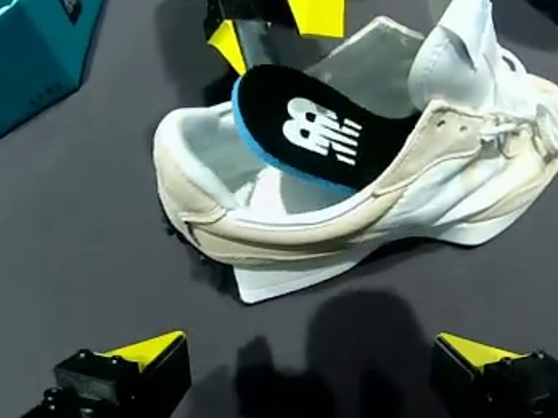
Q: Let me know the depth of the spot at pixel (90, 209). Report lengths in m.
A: 0.258 m.
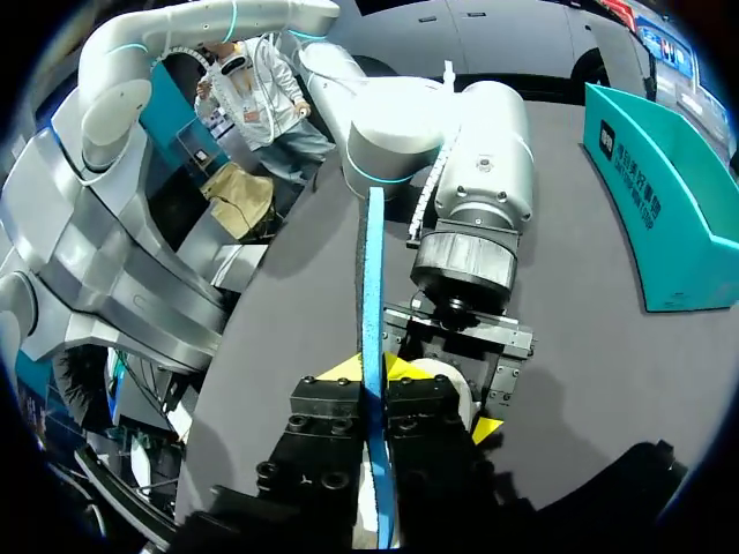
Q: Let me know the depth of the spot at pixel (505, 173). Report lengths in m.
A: 0.173 m.
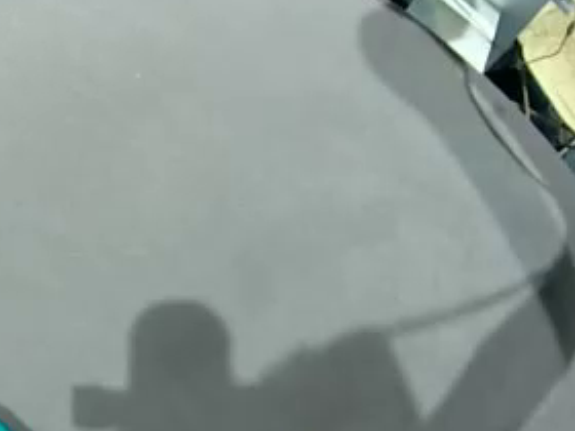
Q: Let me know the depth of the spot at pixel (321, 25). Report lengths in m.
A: 0.450 m.
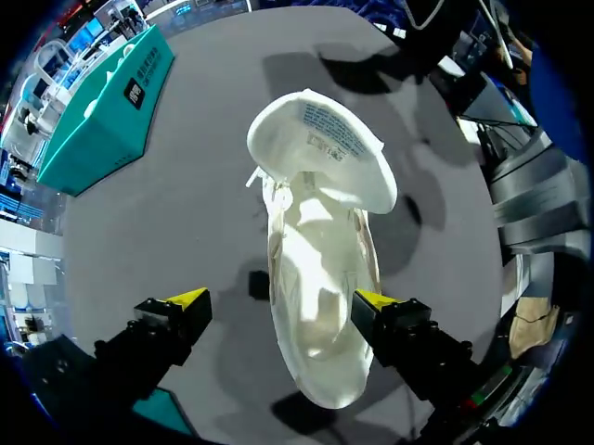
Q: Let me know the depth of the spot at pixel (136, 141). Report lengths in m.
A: 0.237 m.
